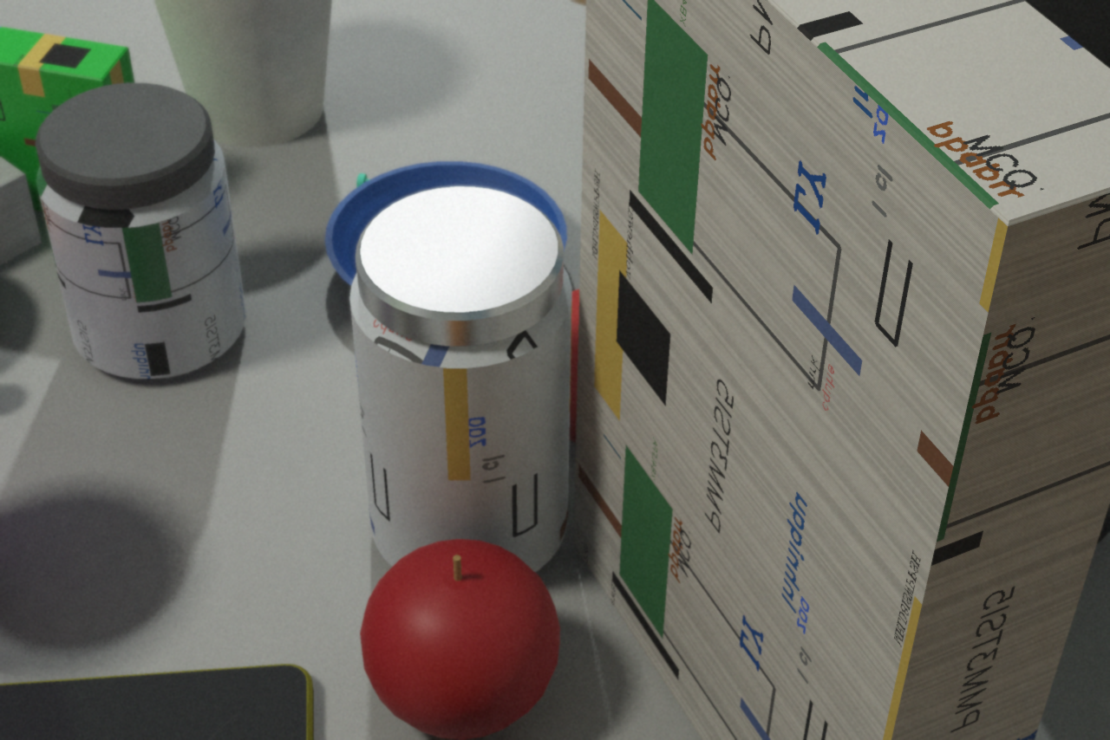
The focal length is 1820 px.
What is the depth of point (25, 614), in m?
0.668
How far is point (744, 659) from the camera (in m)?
0.572
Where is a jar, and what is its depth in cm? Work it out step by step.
Location: (464, 373)
Endpoints: (357, 376), (570, 380)
Apparent size = sqrt((570 - 357)**2 + (380 - 376)**2) = 213 px
Physical size ~ 7.3 cm
Depth = focal length * physical size / apparent size = 1820 * 7.3 / 213 = 62.4 cm
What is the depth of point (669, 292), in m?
0.539
